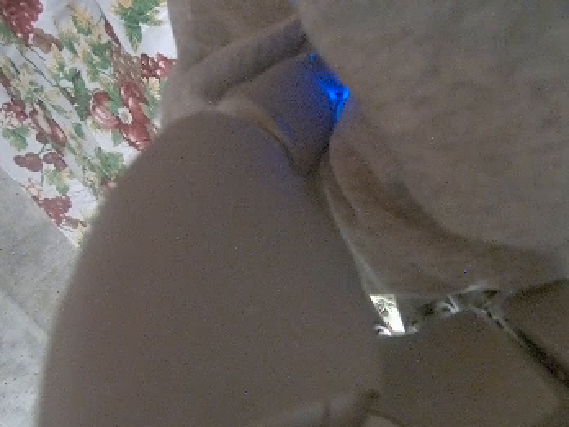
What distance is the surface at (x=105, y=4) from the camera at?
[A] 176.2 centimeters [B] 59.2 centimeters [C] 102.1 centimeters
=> [B]
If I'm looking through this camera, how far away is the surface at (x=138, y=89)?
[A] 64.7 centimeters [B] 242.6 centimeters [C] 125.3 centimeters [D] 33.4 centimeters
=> [A]
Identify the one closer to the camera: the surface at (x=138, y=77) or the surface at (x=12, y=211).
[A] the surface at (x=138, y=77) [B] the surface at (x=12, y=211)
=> [A]
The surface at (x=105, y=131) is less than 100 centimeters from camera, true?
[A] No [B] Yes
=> [B]
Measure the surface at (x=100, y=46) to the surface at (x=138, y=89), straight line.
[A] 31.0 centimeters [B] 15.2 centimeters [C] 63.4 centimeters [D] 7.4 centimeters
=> [D]
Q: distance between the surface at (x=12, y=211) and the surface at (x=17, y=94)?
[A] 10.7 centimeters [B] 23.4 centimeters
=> [B]
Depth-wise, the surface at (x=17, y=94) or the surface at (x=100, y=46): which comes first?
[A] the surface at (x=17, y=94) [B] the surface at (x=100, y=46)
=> [B]
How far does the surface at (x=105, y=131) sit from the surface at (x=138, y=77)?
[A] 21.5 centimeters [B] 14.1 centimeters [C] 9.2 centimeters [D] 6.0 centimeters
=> [B]
